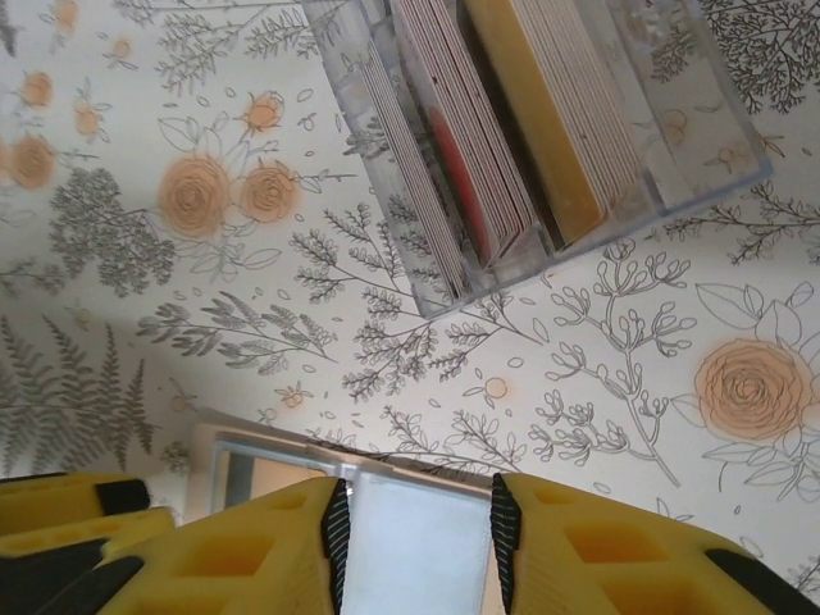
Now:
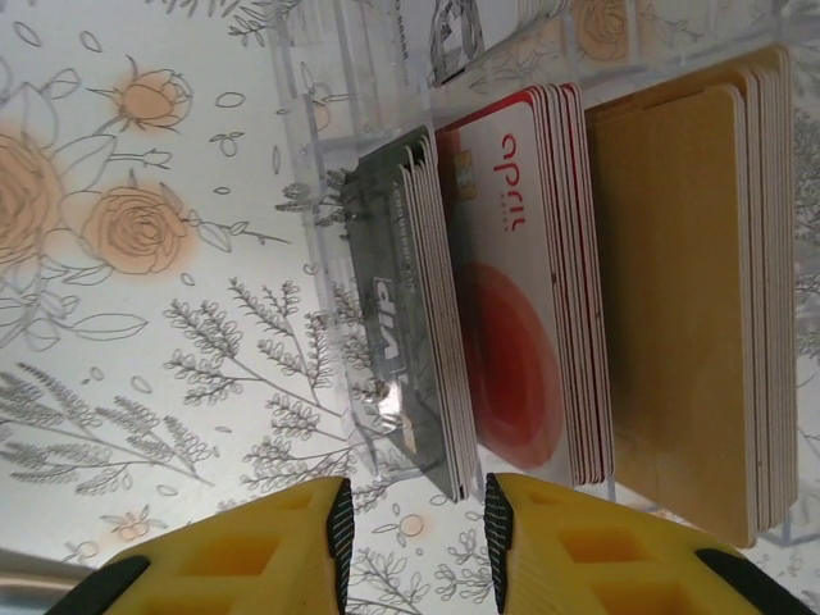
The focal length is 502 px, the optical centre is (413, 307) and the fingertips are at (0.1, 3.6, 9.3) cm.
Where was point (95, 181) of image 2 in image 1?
[242, 170]
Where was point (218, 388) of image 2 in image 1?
[329, 289]
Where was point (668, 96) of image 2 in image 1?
out of view
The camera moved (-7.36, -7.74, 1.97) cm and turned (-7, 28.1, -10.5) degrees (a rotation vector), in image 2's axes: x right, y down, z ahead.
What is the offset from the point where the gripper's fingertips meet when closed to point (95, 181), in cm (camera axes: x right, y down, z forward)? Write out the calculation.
Match in image 1: (242, 170)
Lens distortion: small
Without the rotation = (242, 170) rotated by (7, -28.1, 10.5) degrees = (-91, -38)
Disparity in y = -38 - 181 = -219 px
Pixels from centre = -38 - 307 = -345 px
Depth = (focal length * move down - pixels from centre * move ahead) / disparity = (502 * (-7.74) - (-345) * 1.97) / (-219) = (-3885.48 - (-679.65)) / (-219) = -3205.83 / (-219) = 14.6 cm
Right of the camera ≈ -9.4 cm
Down from the camera ≈ -3.7 cm
Offset = (right, down, depth) - fingertips = (-9.4, -3.7, 14.6) - (0.1, 3.6, 9.3) = (-9.5, -7.3, 5.3) cm
Between the fingers? no
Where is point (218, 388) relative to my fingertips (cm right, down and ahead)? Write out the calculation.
Match in image 1: (329, 289)
Lens distortion: small
Without the rotation = (329, 289) rotated by (7, -28.1, 10.5) degrees = (37, 168)
Disparity in y = 168 - 388 = -220 px
Pixels from centre = 168 - 307 = -139 px
Depth = (focal length * move down - pixels from centre * move ahead) / disparity = (502 * (-7.74) - (-139) * 1.97) / (-220) = (-3885.48 - (-273.83)) / (-220) = -3611.65 / (-220) = 16.4 cm
Right of the camera = (x - centre x) * depth / focal length = (218 - 413) * 16.4 / 502 = -6.4 cm
Down from the camera = (y - centre y) * depth / focal length = (388 - 307) * 16.4 / 502 = 2.6 cm
Offset = (right, down, depth) - fingertips = (-6.4, 2.6, 16.4) - (0.1, 3.6, 9.3) = (-6.5, -1.0, 7.1) cm
Between the fingers? no
